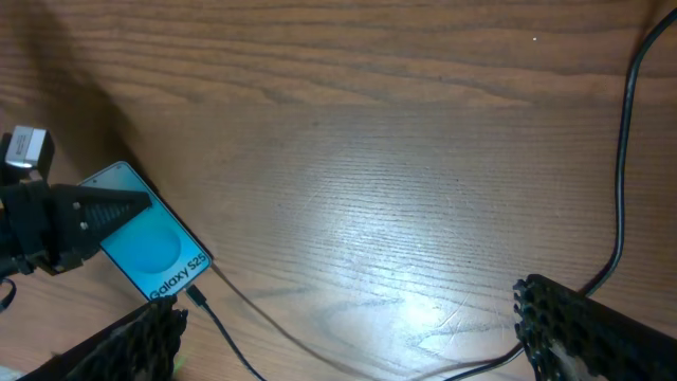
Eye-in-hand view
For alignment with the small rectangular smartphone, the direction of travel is left.
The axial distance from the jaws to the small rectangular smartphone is 21.5 cm.
